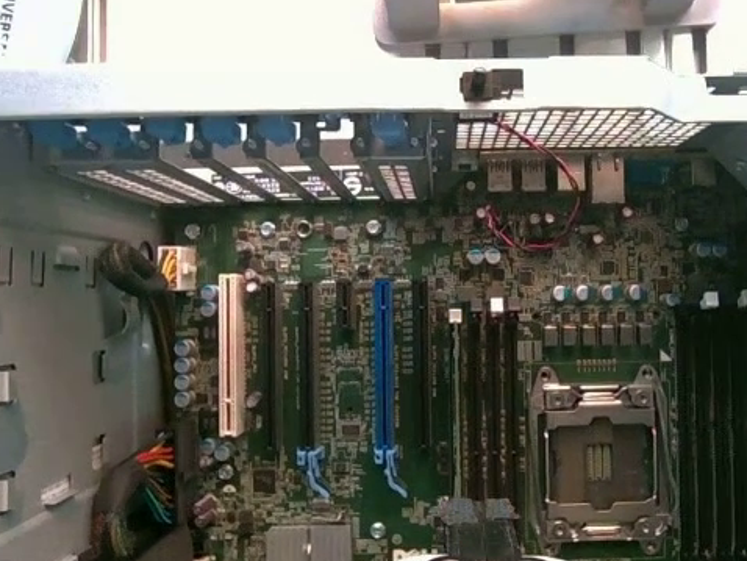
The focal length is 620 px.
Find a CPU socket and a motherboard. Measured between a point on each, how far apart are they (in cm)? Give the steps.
CPU socket: at (604, 486), depth ≈ 33.4 cm
Motherboard: at (403, 374), depth ≈ 33.9 cm
Difference in the image plane ≈ 12.5 cm
Depth difference = 33.9 - 33.4 = 0.5 cm
Distance = sqrt(difference in the image plane^2 + depth difference^2) = sqrt(12.5^2 + 0.5^2) = 12.5 cm
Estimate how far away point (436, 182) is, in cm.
33.8
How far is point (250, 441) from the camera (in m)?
0.34
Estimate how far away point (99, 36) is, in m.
0.36
